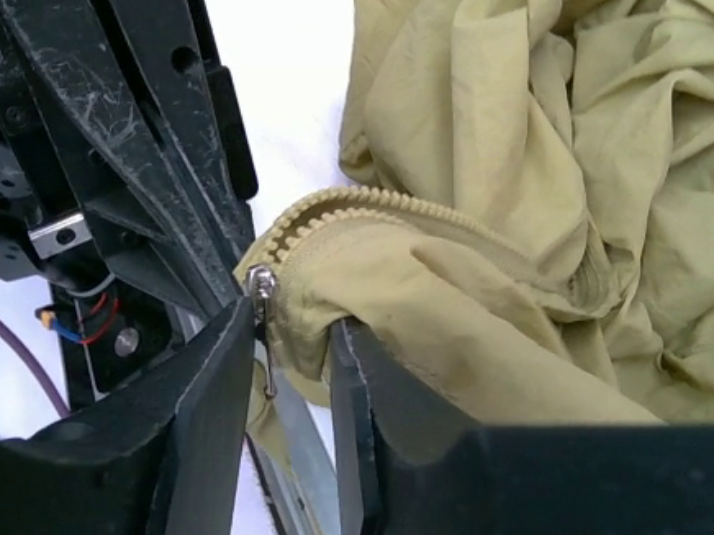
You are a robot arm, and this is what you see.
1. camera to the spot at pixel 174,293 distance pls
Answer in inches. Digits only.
7.6
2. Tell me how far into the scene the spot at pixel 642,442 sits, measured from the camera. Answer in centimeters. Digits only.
3.6
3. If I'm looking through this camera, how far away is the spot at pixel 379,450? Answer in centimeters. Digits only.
7.3
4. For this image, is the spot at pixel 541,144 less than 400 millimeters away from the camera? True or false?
True.
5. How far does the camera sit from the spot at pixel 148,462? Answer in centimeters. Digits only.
6.0
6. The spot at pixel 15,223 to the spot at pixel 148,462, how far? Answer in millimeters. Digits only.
342
